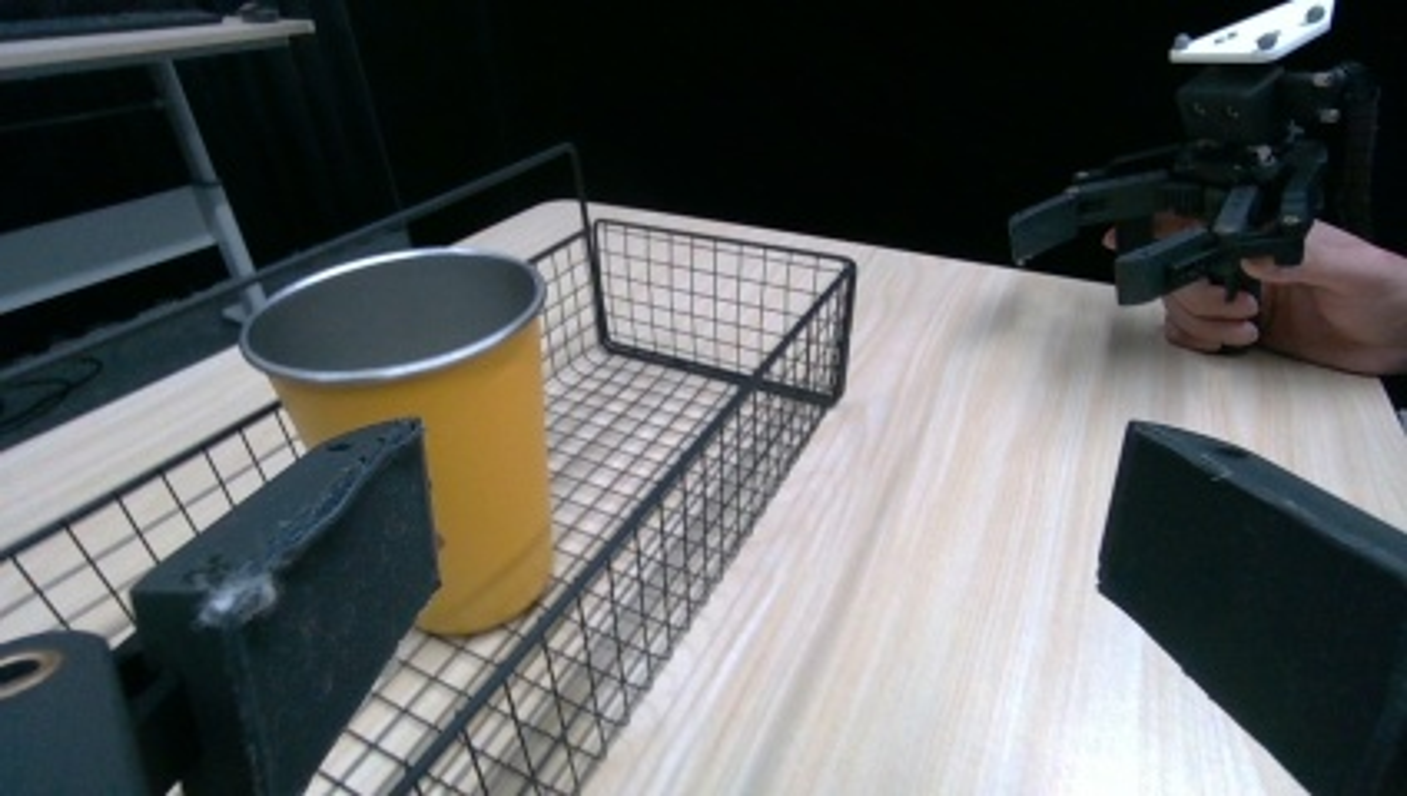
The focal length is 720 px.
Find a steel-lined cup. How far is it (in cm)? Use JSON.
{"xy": [403, 336], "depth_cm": 25.4}
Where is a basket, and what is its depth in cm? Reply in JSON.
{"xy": [695, 323], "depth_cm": 45.1}
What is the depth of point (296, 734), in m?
0.061
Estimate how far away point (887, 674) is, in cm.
23.7
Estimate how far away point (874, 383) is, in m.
0.387
